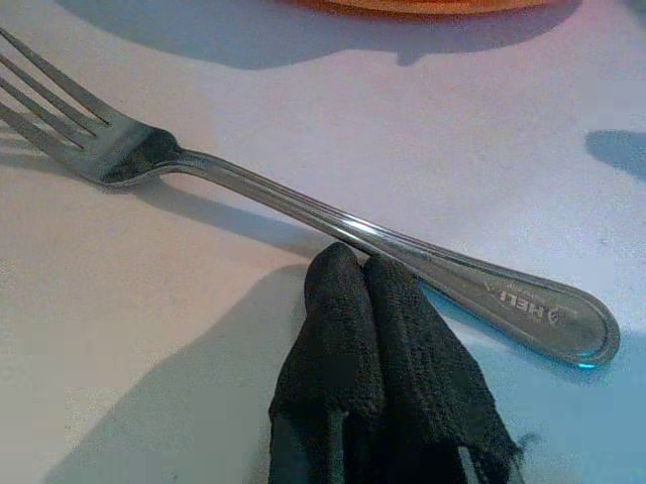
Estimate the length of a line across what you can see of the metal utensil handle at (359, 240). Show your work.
Real span: about 12.4 cm
Endpoints: (178, 168), (617, 344)
Apparent span = sqrt((617 - 178)^2 + (344 - 168)^2) = 473 px
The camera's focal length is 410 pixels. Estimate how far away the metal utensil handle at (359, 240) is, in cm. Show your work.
Depth = focal length * real span / apparent span = 410 * 12.4 / 473 = 10.7 cm
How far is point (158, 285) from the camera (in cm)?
10.4
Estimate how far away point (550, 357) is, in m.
0.099
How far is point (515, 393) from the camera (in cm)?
9.6
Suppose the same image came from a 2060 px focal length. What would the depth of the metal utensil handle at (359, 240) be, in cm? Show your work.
Depth = focal length * real span / apparent span = 2060 * 12.4 / 473 = 54.0 cm
